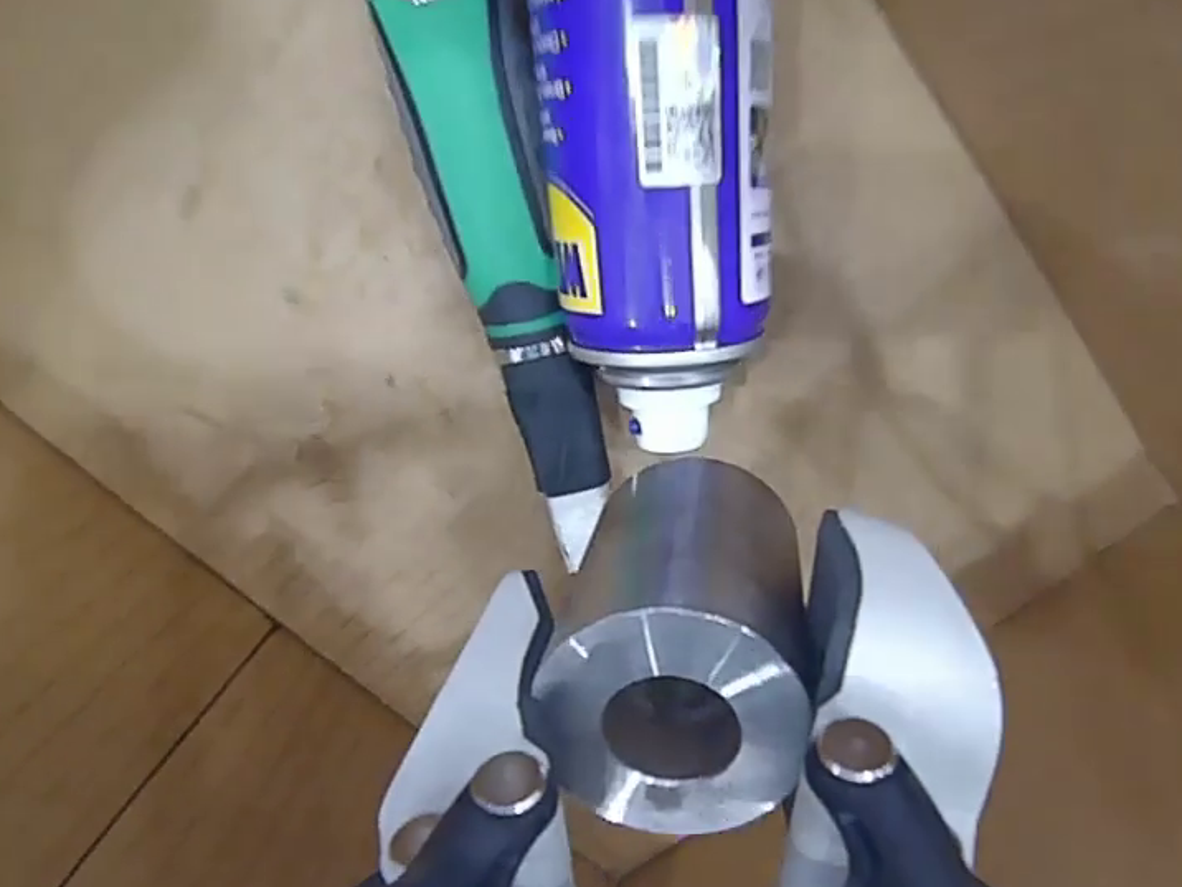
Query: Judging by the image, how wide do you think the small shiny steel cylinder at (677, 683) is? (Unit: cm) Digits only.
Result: 3.3
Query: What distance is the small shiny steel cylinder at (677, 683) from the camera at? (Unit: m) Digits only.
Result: 0.104
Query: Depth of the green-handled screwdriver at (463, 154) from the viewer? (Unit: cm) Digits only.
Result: 15.9
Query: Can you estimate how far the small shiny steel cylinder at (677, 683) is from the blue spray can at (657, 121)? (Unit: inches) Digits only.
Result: 4.0
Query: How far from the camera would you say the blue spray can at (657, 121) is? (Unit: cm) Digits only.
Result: 14.2
